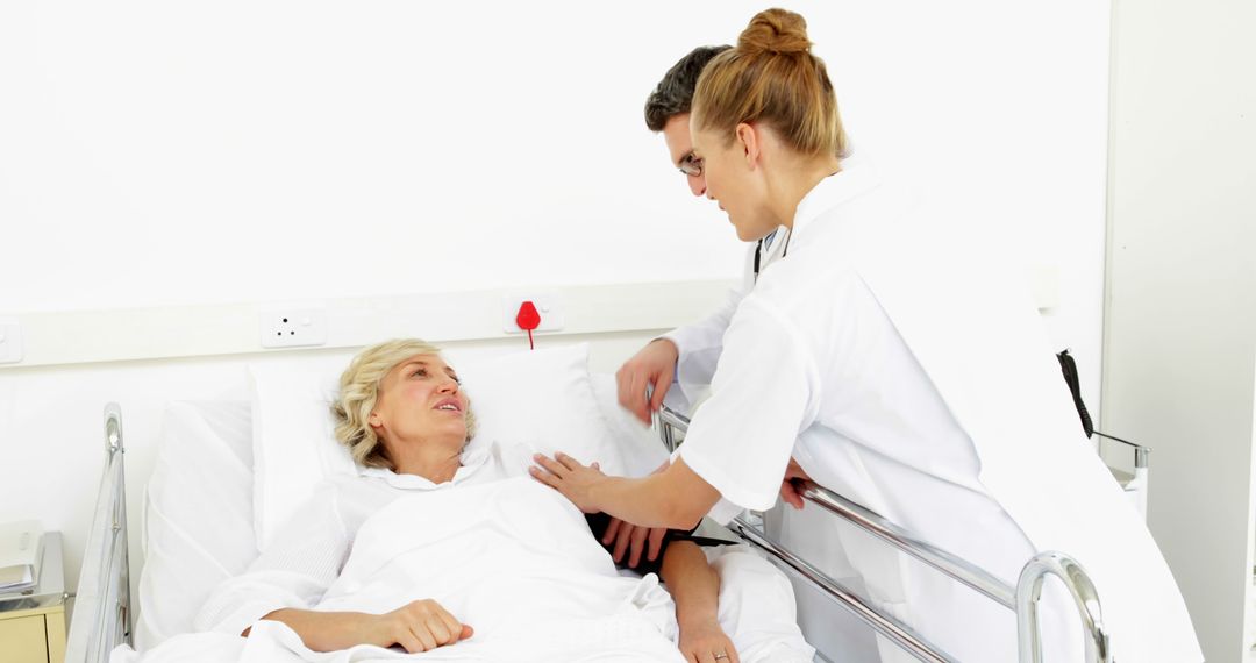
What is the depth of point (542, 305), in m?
2.555
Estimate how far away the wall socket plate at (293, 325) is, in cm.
241.4
